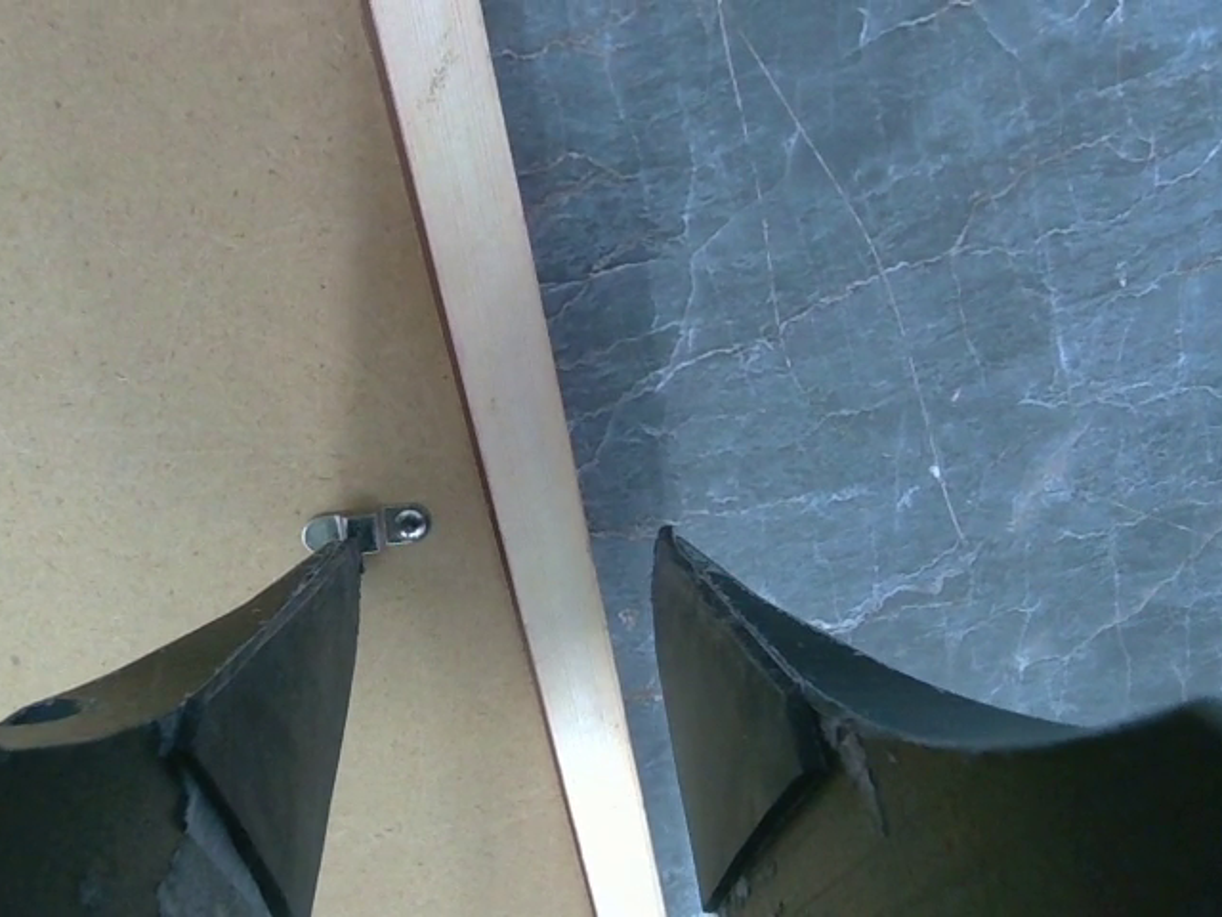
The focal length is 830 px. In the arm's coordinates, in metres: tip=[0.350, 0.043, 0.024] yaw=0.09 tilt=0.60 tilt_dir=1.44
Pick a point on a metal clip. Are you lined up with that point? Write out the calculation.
Metal clip: at (390, 526)
Where the gripper would land if lowered vertically: (493, 523)
Error right in the picture ≈ -0.020 m
Error up in the picture ≈ 0.000 m
Picture right, in the arm's axes = (cos(yaw), sin(yaw)) = (cos(0.09), sin(0.09)) = (0.996, 0.090)
Picture up, in the arm's axes = (-sin(yaw), cos(yaw)) = (-0.090, 0.996)
Move = error right × picture right + error up × picture up = -0.020 × (0.996, 0.090) + 0.000 × (-0.090, 0.996) = (-0.020, -0.002) m
New position = tip + move = (0.350, 0.043) + (-0.020, -0.002) = (0.330, 0.041) m
Distance to move = √((-0.020)² + (-0.002)²) = 0.02010 m
Lined up (within 0.02 m)? 0.02010 ≥ 0.02, so no
